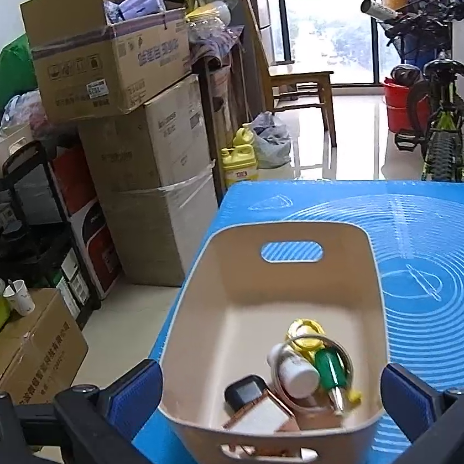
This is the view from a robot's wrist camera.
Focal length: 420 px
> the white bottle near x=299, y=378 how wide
around 3.5 cm
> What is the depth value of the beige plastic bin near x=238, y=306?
around 56.8 cm
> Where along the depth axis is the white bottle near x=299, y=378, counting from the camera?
around 39.8 cm
